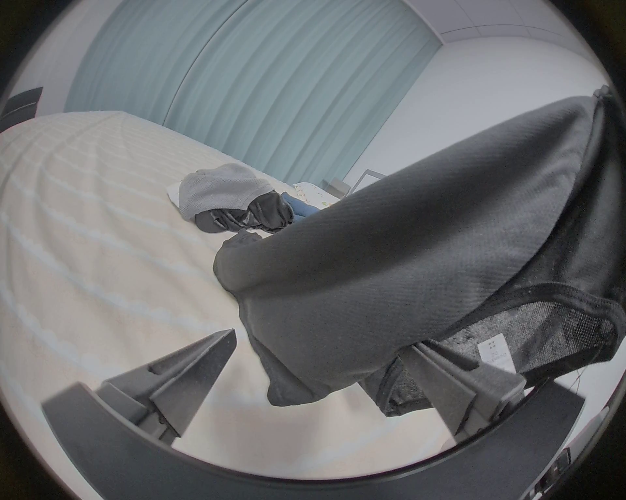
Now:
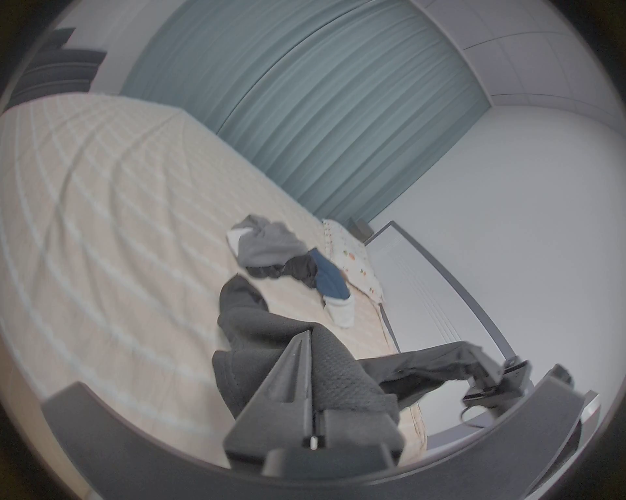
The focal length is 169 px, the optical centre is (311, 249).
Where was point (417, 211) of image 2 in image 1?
[390, 153]
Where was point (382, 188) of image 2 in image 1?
[349, 141]
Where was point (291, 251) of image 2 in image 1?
[250, 188]
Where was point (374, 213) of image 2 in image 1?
[346, 169]
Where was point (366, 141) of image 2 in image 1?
[320, 95]
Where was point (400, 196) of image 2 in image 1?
[369, 145]
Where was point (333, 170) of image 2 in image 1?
[292, 133]
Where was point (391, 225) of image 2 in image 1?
[367, 173]
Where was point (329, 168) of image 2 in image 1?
[288, 131]
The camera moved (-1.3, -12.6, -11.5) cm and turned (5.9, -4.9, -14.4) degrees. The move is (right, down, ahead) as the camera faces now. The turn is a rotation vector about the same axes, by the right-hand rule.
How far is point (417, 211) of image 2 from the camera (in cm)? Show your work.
Same point in image 1: (390, 153)
Lens distortion: too large to triangulate
Depth by eye ≈ 125.6 cm
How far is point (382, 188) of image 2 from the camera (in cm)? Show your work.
Same point in image 1: (349, 141)
Lens distortion: too large to triangulate
Depth by eye ≈ 157.5 cm
